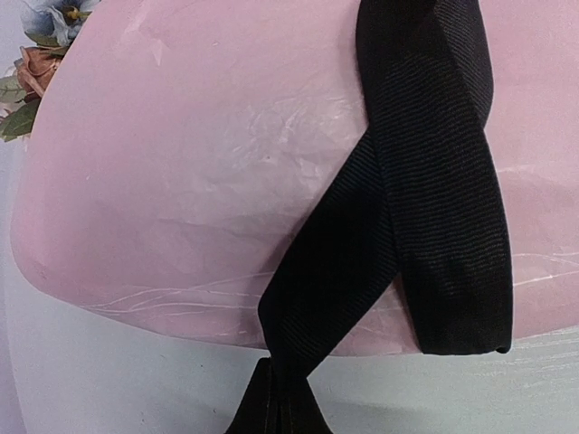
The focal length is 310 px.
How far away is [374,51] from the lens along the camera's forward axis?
7.2 cm

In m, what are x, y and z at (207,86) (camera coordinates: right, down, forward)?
(-0.024, -0.041, 0.093)

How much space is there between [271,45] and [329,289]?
74 mm

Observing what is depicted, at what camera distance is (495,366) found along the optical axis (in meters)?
0.080

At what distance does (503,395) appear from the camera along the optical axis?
7.6 centimetres

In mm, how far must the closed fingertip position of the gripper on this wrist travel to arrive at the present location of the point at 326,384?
26

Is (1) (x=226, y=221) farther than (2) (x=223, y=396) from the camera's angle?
No

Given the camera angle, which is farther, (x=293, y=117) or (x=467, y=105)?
(x=293, y=117)

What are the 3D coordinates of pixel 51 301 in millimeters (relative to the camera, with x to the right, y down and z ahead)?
(-206, 81, 215)

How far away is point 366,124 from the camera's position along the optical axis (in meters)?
0.076

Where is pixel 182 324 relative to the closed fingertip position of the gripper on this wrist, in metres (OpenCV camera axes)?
(-0.038, -0.009, 0.013)

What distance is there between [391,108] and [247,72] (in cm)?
4.5

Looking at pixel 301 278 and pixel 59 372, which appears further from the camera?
pixel 59 372

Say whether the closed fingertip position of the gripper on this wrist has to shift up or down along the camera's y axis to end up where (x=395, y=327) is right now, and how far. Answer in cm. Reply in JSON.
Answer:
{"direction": "up", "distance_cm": 1.9}

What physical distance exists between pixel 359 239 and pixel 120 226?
8.6 cm

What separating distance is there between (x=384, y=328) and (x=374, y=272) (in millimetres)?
19

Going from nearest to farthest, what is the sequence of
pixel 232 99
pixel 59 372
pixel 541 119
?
pixel 541 119, pixel 232 99, pixel 59 372

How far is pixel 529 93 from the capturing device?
0.062 meters

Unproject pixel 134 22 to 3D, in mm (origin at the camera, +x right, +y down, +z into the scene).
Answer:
(-61, -78, 101)

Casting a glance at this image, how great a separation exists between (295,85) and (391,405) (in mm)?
115

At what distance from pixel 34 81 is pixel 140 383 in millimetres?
183

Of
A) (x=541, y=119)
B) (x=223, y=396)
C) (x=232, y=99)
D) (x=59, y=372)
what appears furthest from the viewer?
(x=59, y=372)

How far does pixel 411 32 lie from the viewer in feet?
0.214

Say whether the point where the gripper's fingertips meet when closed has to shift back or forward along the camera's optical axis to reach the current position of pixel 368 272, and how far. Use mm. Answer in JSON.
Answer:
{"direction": "back", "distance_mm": 18}

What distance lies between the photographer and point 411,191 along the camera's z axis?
69 mm

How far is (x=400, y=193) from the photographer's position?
71 mm

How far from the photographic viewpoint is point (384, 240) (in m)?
0.074
